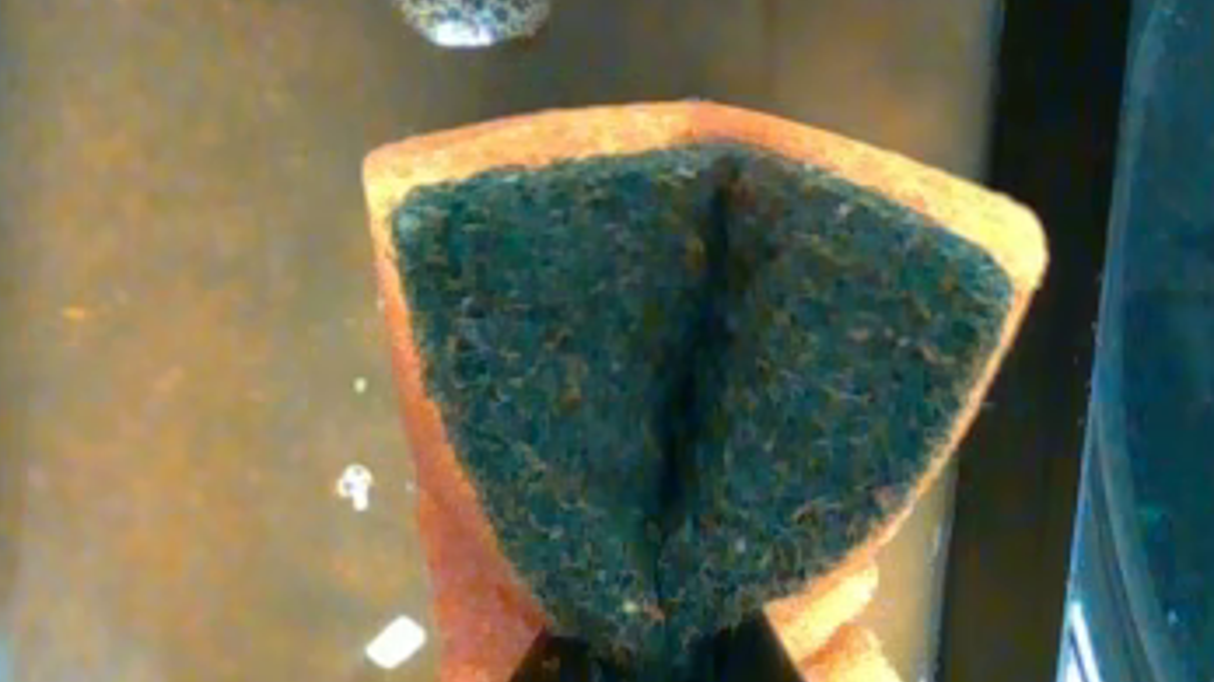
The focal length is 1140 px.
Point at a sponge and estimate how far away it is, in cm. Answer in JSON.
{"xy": [701, 295], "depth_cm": 8.7}
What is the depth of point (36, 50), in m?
0.191
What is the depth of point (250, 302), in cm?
19.5
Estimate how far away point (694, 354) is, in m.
0.088
